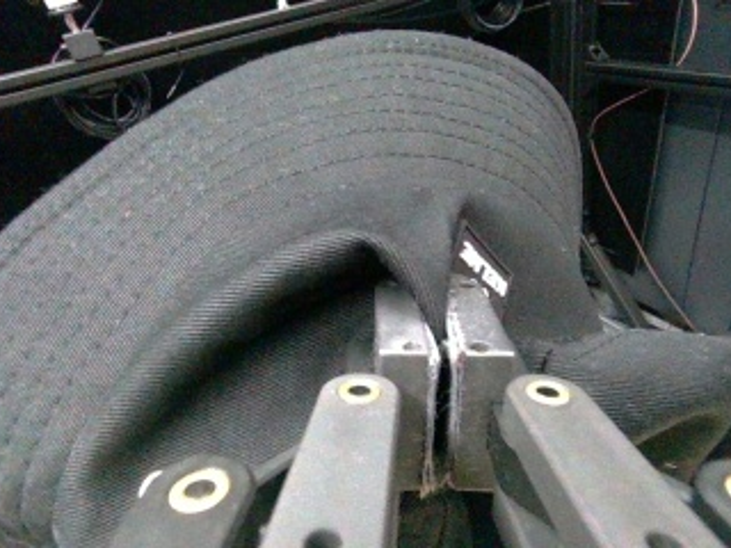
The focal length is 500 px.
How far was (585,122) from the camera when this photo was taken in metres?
1.239

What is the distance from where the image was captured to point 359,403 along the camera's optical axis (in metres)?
0.069

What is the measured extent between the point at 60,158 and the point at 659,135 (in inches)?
49.65

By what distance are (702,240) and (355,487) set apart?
1443 mm

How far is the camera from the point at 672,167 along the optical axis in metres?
1.193

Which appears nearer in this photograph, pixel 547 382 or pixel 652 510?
pixel 652 510

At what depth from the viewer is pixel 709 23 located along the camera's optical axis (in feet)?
3.294

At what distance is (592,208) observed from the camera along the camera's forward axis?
1.406 m

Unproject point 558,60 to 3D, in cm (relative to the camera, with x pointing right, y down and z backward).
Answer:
(41.6, -46.0, -105.8)

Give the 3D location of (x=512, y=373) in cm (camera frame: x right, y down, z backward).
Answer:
(2.3, 1.6, -7.8)

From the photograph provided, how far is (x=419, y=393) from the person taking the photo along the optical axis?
0.079 meters

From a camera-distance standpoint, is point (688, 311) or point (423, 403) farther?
point (688, 311)

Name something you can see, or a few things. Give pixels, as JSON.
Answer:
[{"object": "small label", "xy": [485, 268]}, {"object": "hat", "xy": [234, 229]}]

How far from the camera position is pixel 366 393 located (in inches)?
2.88

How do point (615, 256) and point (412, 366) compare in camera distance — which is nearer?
point (412, 366)

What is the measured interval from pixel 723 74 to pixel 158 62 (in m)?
1.060

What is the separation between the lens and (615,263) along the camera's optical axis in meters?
1.436

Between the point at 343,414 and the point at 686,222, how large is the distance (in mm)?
1423
